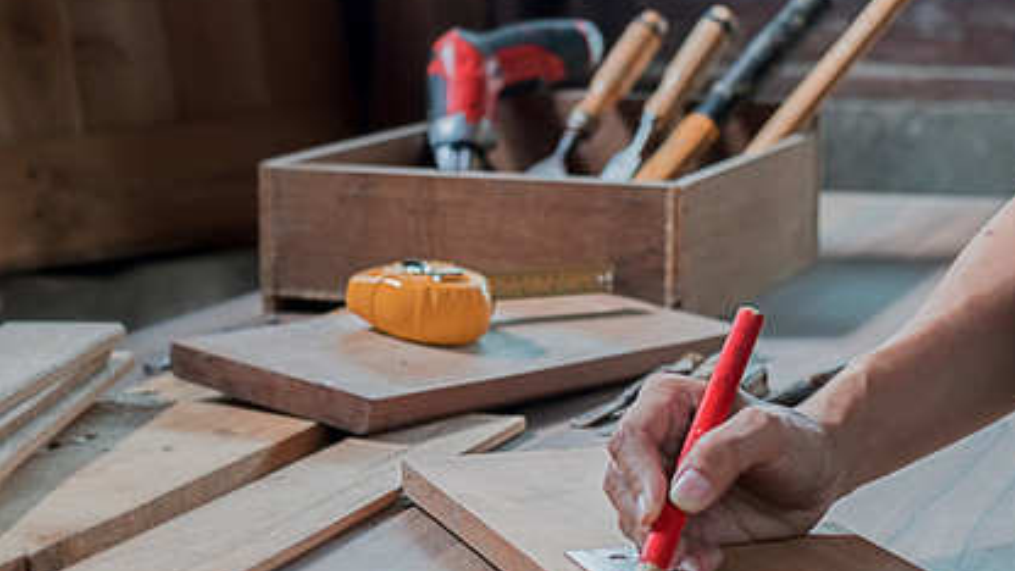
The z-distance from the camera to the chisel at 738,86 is 193.4 centimeters.
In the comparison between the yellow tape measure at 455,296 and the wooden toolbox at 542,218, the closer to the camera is the yellow tape measure.
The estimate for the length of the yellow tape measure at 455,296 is 16.1 centimeters.
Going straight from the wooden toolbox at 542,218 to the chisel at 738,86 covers 28.8 centimeters.
